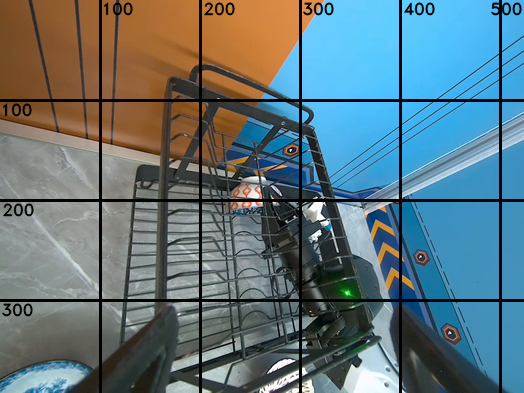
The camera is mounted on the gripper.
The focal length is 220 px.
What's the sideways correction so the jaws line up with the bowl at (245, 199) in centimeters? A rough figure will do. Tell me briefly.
Around 6cm left.
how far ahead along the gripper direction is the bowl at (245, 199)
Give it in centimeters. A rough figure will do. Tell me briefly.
26cm ahead.
